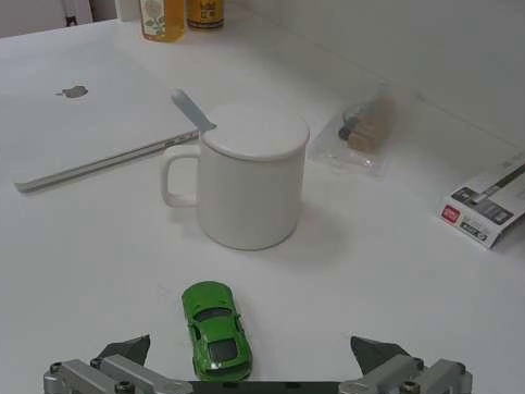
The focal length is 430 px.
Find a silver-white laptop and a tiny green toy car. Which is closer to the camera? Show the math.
Silver-white laptop: at (85, 113), depth: about 50.0 cm
Tiny green toy car: at (216, 329), depth: about 28.2 cm
Comparison: 28.2 < 50.0
Answer: tiny green toy car
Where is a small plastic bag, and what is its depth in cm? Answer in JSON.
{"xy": [366, 130], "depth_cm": 48.3}
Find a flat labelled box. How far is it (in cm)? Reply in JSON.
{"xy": [508, 191], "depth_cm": 39.9}
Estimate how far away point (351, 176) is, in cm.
44.5
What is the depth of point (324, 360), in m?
0.295
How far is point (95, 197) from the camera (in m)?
0.409
